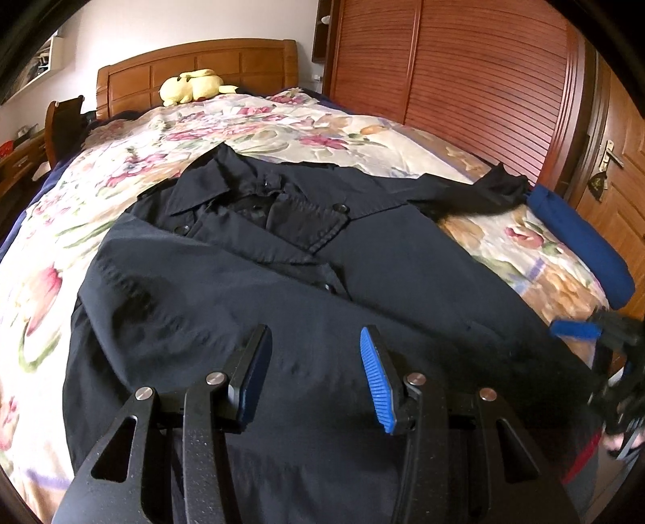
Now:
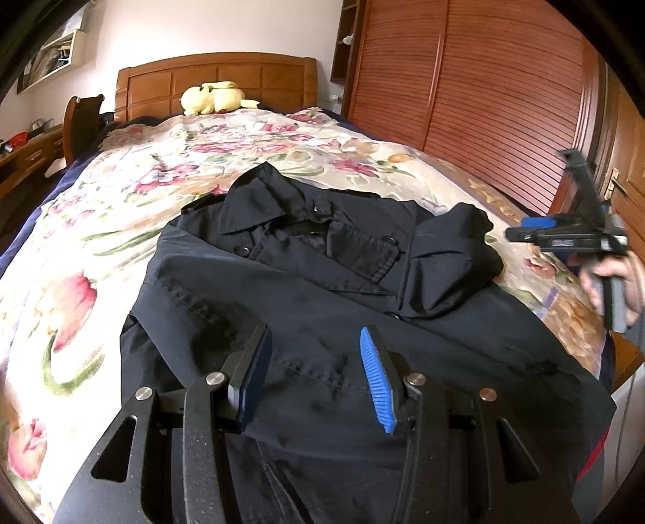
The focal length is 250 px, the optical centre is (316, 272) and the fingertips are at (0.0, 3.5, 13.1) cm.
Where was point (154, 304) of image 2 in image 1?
[91, 283]
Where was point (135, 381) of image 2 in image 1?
[74, 354]
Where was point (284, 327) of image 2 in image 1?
[200, 299]
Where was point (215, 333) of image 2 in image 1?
[133, 305]
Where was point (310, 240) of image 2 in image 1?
[251, 213]
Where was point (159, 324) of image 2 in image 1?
[92, 300]
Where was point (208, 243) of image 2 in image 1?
[153, 225]
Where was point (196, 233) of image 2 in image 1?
[145, 217]
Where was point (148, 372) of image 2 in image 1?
[82, 344]
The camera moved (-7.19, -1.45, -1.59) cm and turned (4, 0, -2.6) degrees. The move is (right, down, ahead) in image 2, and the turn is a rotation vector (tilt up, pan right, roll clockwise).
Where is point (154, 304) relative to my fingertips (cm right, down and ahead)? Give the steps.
In image 1: (91, 283)
Lens distortion: too large to triangulate
Depth ≈ 17.6 cm
Right of the camera ≈ -13.5 cm
Down from the camera ≈ 2.7 cm
Offset = (right, down, depth) - fingertips = (-13.5, 2.7, 17.6) - (0.0, 3.5, 13.1) = (-13.5, -0.8, 4.5) cm
Is that point where the fingertips would close? no
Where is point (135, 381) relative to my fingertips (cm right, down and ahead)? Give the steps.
In image 1: (74, 354)
Lens distortion: too large to triangulate
Depth ≈ 13.6 cm
Right of the camera ≈ -13.4 cm
Down from the camera ≈ 8.1 cm
Offset = (right, down, depth) - fingertips = (-13.4, 8.1, 13.6) - (0.0, 3.5, 13.1) = (-13.4, 4.6, 0.5) cm
Is that point where the fingertips would close? no
